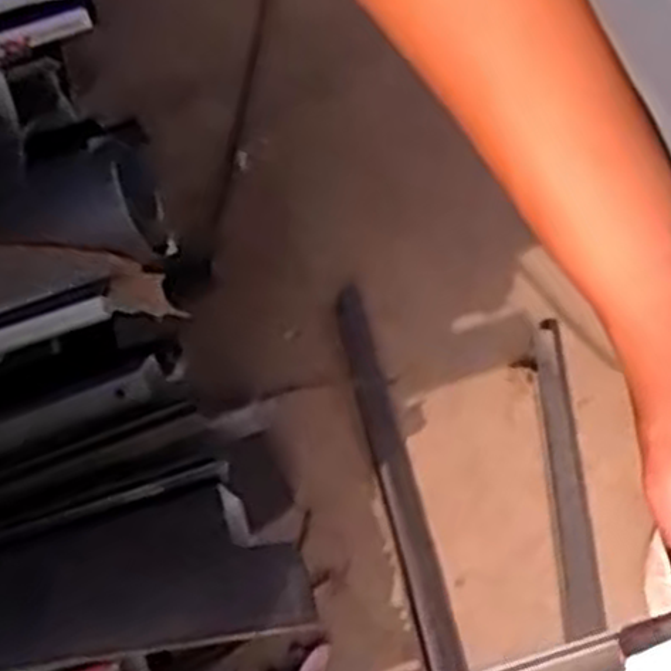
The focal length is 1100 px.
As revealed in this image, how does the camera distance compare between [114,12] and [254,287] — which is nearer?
[254,287]

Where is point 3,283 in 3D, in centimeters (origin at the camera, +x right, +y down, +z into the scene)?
(-13.3, -2.2, 47.8)

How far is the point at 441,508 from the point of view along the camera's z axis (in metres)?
1.42

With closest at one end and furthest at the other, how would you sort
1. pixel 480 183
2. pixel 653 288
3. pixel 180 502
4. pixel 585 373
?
pixel 653 288 → pixel 180 502 → pixel 585 373 → pixel 480 183

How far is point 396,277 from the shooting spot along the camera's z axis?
1.55 metres

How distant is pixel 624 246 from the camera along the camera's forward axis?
16.80 inches

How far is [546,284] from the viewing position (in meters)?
1.51

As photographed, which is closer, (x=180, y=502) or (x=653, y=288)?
(x=653, y=288)

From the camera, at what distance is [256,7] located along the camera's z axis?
5.847ft

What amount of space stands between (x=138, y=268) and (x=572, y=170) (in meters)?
0.19

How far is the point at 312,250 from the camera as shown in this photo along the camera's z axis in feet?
5.25

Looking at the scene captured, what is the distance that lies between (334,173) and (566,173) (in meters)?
1.24

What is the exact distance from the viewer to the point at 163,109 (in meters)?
1.70

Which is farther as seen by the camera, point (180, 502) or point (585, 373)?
point (585, 373)

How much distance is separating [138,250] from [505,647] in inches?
39.39

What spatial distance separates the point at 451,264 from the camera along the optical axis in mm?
1550

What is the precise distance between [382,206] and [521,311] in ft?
0.87

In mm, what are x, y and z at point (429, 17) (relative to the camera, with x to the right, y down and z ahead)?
(37, -123, 425)

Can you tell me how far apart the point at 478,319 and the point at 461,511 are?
0.27 meters

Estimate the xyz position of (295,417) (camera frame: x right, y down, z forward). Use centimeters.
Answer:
(-4.9, 10.9, 149.3)

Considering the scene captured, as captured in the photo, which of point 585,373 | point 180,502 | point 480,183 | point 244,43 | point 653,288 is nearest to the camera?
point 653,288

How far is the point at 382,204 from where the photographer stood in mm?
1612

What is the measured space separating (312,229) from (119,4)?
49.3 centimetres
